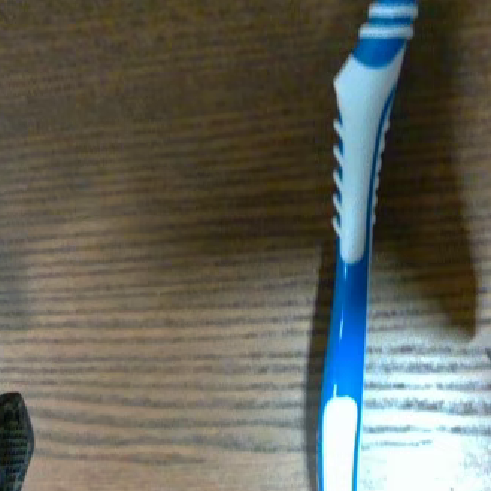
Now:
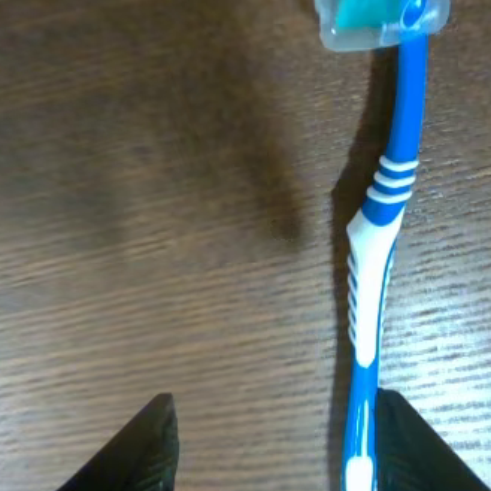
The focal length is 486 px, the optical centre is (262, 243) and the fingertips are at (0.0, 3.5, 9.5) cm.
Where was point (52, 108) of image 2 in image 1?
out of view
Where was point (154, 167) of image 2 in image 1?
out of view
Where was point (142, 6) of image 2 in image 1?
out of view
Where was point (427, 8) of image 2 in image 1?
out of view
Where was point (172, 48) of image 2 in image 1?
out of view
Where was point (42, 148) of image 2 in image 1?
out of view
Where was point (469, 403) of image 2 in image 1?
[435, 346]
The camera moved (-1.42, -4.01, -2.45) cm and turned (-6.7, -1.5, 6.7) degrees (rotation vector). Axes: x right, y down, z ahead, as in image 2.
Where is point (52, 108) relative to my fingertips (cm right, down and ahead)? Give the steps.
Match in image 1: out of view, so can't triangulate
Estimated depth ≈ 10.9 cm
Right of the camera = (x - centre x) * depth / focal length = (52 - 262) * 10.9 / 486 = -4.7 cm
Down from the camera = (y - centre y) * depth / focal length = (108 - 243) * 10.9 / 486 = -3.0 cm
Offset = (right, down, depth) - fingertips = (-4.7, -3.0, 10.9) - (0.0, 3.5, 9.5) = (-4.7, -6.5, 1.4) cm
If I closed now, would that point be between the fingertips? no
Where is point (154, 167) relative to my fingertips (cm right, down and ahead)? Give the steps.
Match in image 1: out of view, so can't triangulate
Estimated depth ≈ 11.4 cm
Right of the camera = (x - centre x) * depth / focal length = (154 - 262) * 11.4 / 486 = -2.5 cm
Down from the camera = (y - centre y) * depth / focal length = (167 - 243) * 11.4 / 486 = -1.8 cm
Offset = (right, down, depth) - fingertips = (-2.5, -1.8, 11.4) - (0.0, 3.5, 9.5) = (-2.5, -5.3, 1.9) cm
If I closed now, would that point be between the fingertips? no
